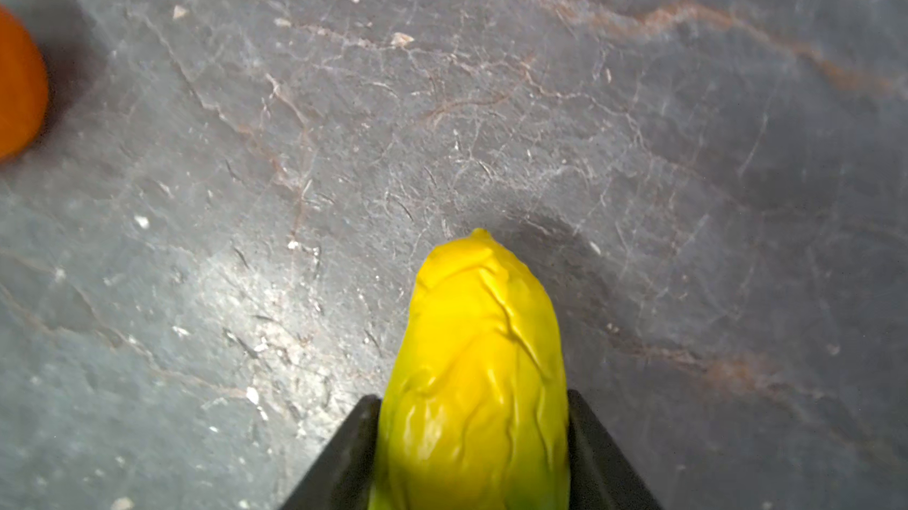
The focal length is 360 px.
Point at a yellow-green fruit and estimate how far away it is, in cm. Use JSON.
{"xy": [469, 486], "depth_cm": 6.5}
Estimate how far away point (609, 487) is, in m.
0.062
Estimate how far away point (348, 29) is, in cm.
13.4
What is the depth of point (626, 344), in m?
0.115
